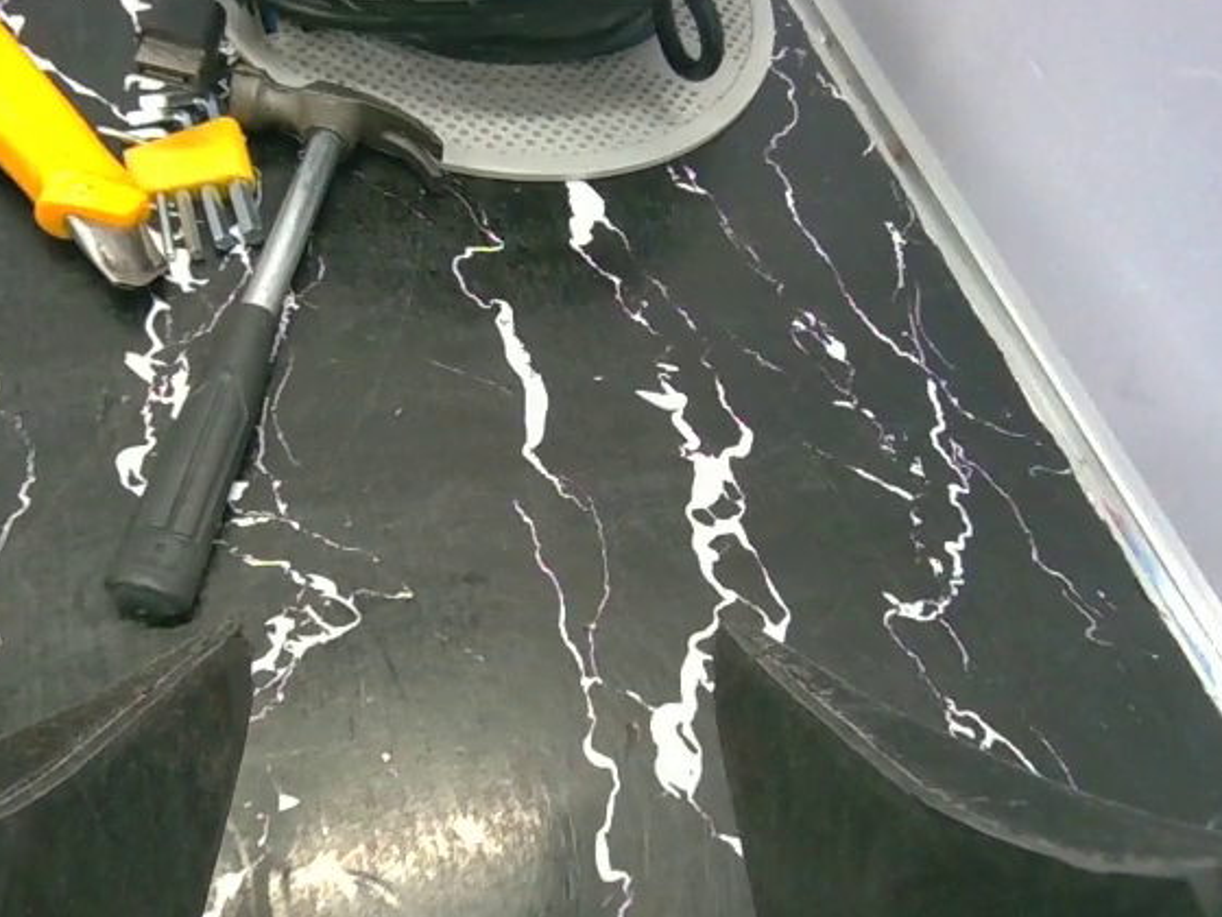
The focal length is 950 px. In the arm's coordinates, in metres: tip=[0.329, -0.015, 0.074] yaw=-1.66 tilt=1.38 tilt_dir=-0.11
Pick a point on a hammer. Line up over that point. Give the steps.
Hammer: pixel (343, 121)
Going straight down, the gripper lands at: (443, 755)
Gap right in the picture ≈ -0.033 m
Gap up in the picture ≈ 0.174 m
Picture right, in the arm's axes = (cos(yaw), sin(yaw)) = (cos(-1.66), sin(-1.66)) = (-0.089, -0.996)
Picture up, in the arm's axes = (-sin(yaw), cos(yaw)) = (0.996, -0.089)
Move = gap right × picture right + gap up × picture up = -0.033 × (-0.089, -0.996) + 0.174 × (0.996, -0.089) = (0.176, 0.017) m
New position = tip + move = (0.329, -0.015) + (0.176, 0.017) = (0.505, 0.002) m
Distance to move = √(0.176² + 0.017²) = 0.177 m
Lined up already (within 0.02 m)? 0.177 ≥ 0.02, so no
